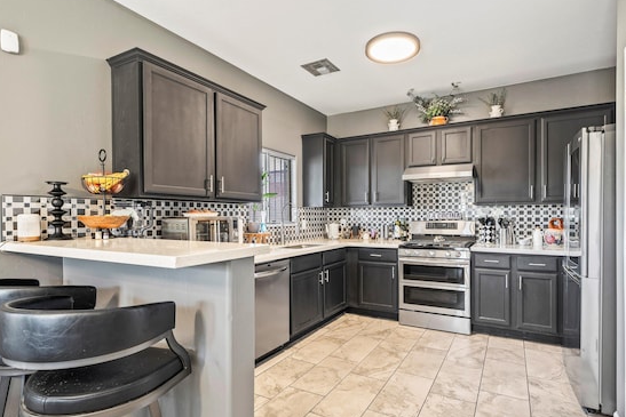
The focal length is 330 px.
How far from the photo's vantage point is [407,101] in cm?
448

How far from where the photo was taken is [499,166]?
369 centimetres

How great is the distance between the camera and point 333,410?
7.05ft

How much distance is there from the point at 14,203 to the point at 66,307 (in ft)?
3.23

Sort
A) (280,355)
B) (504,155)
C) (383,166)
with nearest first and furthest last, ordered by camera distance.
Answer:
(280,355), (504,155), (383,166)

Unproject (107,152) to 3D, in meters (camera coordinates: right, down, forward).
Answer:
(-1.48, -0.41, 2.47)

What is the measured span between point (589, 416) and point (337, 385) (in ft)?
5.37

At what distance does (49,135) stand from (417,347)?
3.37 m

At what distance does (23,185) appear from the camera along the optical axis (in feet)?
6.82

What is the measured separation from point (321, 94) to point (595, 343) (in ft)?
12.1

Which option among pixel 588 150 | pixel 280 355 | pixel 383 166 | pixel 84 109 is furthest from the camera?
pixel 383 166

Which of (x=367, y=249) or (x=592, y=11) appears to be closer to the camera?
(x=592, y=11)

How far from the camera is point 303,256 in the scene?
11.3 ft

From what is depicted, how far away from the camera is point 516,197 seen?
3.59m

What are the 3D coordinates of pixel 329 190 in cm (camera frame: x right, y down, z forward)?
(24, -26, 467)

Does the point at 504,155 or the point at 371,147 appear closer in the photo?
the point at 504,155

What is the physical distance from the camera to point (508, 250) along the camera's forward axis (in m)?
3.27

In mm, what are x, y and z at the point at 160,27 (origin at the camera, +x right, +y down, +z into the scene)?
(-1253, -1503, 2814)

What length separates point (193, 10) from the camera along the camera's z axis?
8.42 ft

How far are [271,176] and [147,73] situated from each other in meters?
2.14

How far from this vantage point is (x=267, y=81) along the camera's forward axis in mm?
3904

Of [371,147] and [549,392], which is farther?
[371,147]

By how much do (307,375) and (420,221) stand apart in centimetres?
261
